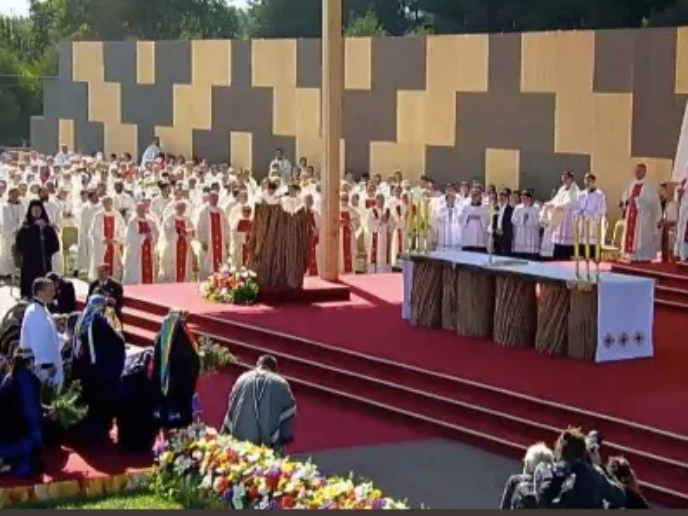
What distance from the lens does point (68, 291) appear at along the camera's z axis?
1331 centimetres

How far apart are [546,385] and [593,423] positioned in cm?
97

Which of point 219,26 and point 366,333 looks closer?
point 366,333

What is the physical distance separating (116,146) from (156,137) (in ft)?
7.29

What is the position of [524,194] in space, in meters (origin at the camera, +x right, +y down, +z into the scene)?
(2.49, -0.87, 20.31)

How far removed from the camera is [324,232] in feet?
55.4

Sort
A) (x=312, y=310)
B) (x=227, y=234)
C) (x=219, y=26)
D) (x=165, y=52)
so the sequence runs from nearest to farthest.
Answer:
(x=312, y=310) < (x=227, y=234) < (x=165, y=52) < (x=219, y=26)

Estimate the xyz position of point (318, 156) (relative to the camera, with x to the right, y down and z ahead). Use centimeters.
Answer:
(-50, -194, 2812)

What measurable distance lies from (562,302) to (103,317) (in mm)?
3879

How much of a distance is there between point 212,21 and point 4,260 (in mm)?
40884

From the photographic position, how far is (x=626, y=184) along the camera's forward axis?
826 inches

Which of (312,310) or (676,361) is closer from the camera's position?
(676,361)

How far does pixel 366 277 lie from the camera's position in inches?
698

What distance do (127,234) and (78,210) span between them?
2.19 m

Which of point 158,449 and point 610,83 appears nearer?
point 158,449

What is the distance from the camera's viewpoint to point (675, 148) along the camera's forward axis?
20.2 metres

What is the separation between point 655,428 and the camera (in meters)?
9.72

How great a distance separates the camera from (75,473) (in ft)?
31.9

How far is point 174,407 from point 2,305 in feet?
26.7

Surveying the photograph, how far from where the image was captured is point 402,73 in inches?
1009

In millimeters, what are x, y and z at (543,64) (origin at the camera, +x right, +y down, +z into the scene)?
(3068, -2975, 22614)

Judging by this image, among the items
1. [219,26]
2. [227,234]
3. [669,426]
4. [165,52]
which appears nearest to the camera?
[669,426]

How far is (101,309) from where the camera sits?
407 inches
